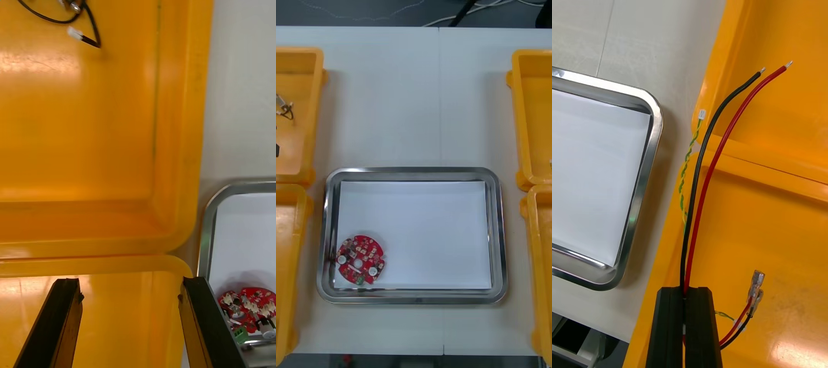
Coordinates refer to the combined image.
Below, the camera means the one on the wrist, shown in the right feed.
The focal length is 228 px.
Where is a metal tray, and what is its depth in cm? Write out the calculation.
Pixel: (641, 189)
Edge pixels: (607, 80), (607, 290)
Size in the image = 290 − 80 = 210 px
Real size ≈ 25.7 cm
Distance = focal length × real size ÷ size in the image = 228 × 25.7 ÷ 210 = 27.9 cm
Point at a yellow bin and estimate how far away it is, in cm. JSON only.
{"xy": [783, 230], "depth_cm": 27.8}
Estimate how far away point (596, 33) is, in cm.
28.9
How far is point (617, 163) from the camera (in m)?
0.300
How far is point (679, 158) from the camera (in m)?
0.290
